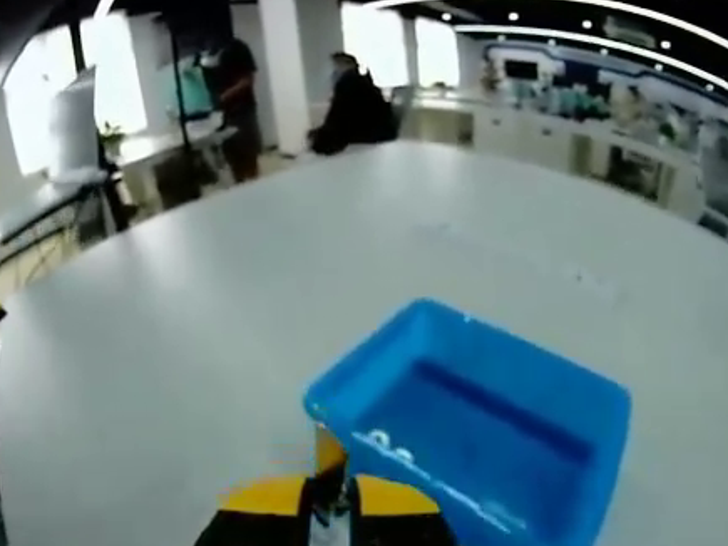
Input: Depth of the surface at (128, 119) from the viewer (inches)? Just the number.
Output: 120
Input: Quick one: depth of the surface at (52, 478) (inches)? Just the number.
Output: 6
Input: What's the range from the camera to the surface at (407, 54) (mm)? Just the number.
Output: 4661
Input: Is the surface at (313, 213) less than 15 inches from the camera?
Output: No.
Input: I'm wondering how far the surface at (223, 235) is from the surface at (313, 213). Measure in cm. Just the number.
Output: 15
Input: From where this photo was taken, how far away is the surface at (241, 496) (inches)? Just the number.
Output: 3
